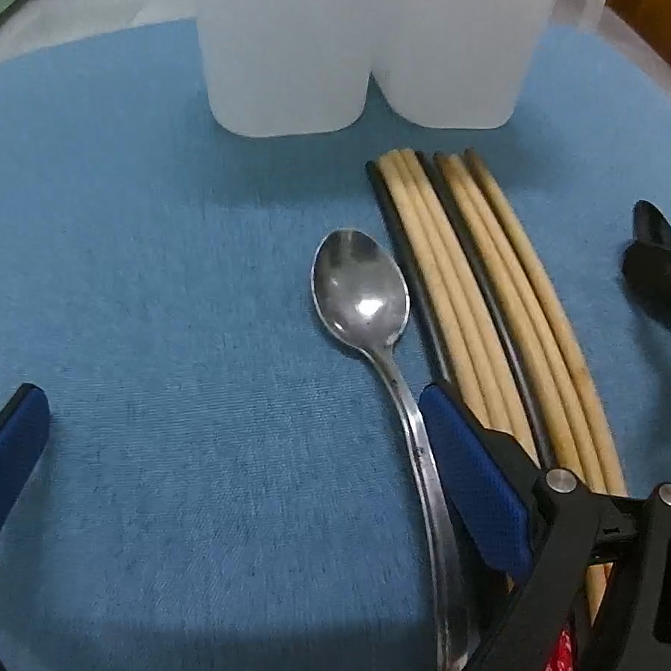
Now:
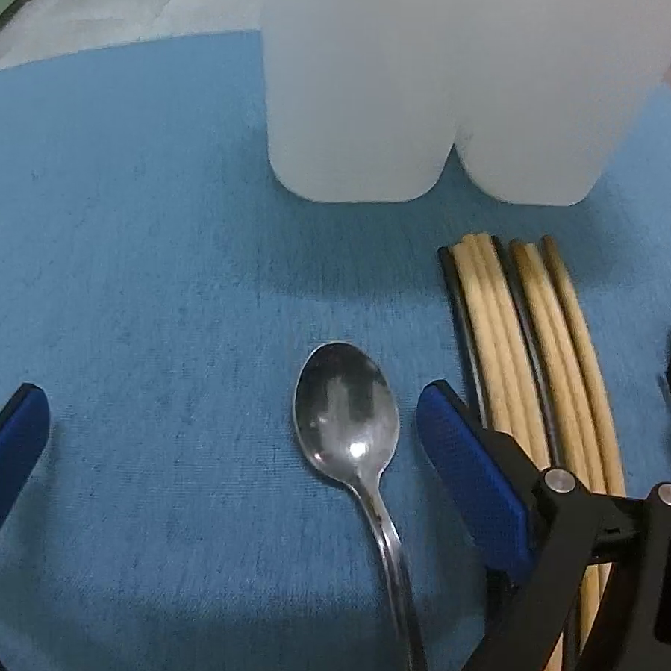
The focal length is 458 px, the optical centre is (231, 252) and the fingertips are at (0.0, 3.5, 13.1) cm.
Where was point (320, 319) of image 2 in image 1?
[259, 227]
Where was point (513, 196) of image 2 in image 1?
[435, 122]
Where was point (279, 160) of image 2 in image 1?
[218, 109]
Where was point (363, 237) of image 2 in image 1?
[297, 162]
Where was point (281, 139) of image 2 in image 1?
[218, 91]
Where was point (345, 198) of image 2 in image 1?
[280, 133]
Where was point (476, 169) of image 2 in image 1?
[397, 100]
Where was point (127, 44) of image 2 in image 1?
[77, 40]
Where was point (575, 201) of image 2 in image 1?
[497, 125]
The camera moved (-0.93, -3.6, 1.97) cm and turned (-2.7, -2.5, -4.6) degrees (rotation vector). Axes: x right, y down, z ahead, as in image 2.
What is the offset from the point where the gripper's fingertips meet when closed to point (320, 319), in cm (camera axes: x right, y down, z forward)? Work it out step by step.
Same point in image 1: (259, 227)
Lens distortion: small
With the camera's turn undone = (259, 227) rotated by (2.7, 2.5, 4.6) degrees = (282, 208)
Shift in y = 208 - 319 = -111 px
Pixels from centre = 208 - 252 = -44 px
Depth = (focal length * move down - pixels from centre * move ahead) / shift = (458 * (-3.6) - (-44) * 1.97) / (-111) = (-1648.8 - (-86.68)) / (-111) = -1562.12 / (-111) = 14.1 cm
Right of the camera = (x - centre x) * depth / focal length = (320 - 231) * 14.1 / 458 = 2.7 cm
Down from the camera = (y - centre y) * depth / focal length = (319 - 252) * 14.1 / 458 = 2.1 cm
Offset = (right, down, depth) - fingertips = (2.7, 2.1, 14.1) - (0.0, 3.5, 13.1) = (2.7, -1.4, 1.0) cm
Is that point where the fingertips would close? maybe
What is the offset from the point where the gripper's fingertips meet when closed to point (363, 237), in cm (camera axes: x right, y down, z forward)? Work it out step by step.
Same point in image 1: (297, 162)
Lens distortion: small
With the camera's turn undone = (297, 162) rotated by (2.7, 2.5, 4.6) degrees = (326, 145)
Shift in y = 145 - 237 = -92 px
Pixels from centre = 145 - 252 = -107 px
Depth = (focal length * move down - pixels from centre * move ahead) / shift = (458 * (-3.6) - (-107) * 1.97) / (-92) = (-1648.8 - (-210.79)) / (-92) = -1438.01 / (-92) = 15.6 cm
Right of the camera: about 4.7 cm
Down from the camera: about -0.5 cm
Offset = (right, down, depth) - fingertips = (4.7, -0.5, 15.6) - (0.0, 3.5, 13.1) = (4.7, -4.0, 2.5) cm
Is that point where the fingertips would close? no
